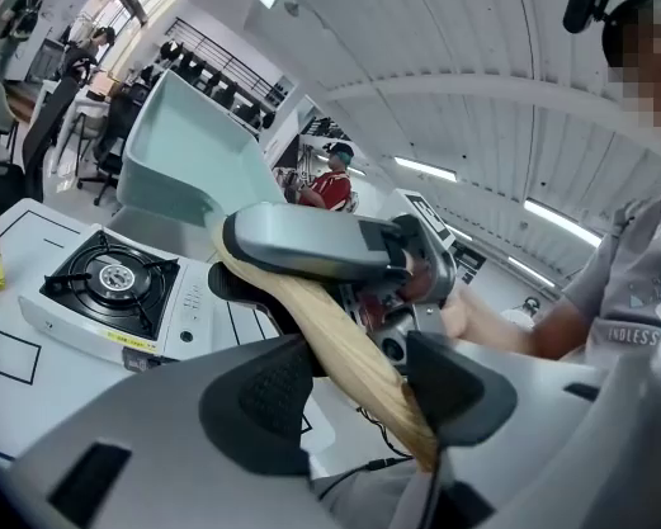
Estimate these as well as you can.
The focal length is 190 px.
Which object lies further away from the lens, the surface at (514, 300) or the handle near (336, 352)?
The surface at (514, 300).

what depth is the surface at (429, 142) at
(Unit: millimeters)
About 2424 millimeters.

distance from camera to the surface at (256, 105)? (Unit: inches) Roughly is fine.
About 88 inches.

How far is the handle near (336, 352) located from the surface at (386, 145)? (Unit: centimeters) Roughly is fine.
About 441 centimeters.

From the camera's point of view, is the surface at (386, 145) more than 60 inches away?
Yes.

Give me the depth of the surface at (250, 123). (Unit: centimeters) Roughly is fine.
About 237 centimeters.

